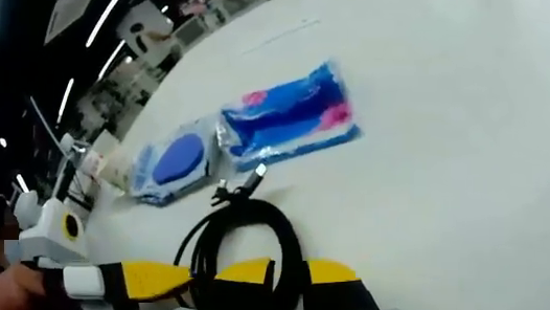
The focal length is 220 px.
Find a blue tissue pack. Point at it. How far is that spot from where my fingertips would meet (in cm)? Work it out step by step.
Where the fingertips would meet: pixel (300, 243), depth ≈ 12.8 cm
Blue tissue pack: pixel (303, 116), depth ≈ 20.7 cm
Ahead = object depth - fingertip depth = 20.7 - 12.8 = 7.9 cm
Right of the fingertips ≈ 0.9 cm
Down from the fingertips ≈ -9.0 cm
Straight-line distance = √(ahead² + right² + down²) = √(7.9² + 0.9² + (-9.0)²) = 12.0 cm
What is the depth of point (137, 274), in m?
0.10
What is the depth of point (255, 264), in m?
0.09
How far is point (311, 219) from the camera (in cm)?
15.1
